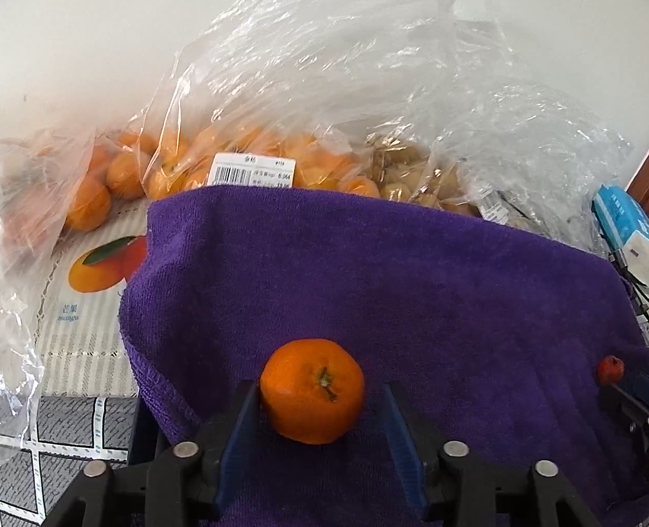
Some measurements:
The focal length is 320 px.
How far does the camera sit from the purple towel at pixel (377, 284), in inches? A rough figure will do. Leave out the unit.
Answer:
7
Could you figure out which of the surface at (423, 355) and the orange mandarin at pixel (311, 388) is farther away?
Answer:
surface at (423, 355)
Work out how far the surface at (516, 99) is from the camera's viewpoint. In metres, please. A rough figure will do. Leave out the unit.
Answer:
0.21
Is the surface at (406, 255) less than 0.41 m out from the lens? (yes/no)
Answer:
Yes.
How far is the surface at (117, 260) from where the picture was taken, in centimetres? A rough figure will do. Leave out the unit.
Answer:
17
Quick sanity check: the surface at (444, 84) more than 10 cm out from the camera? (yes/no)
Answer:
Yes.
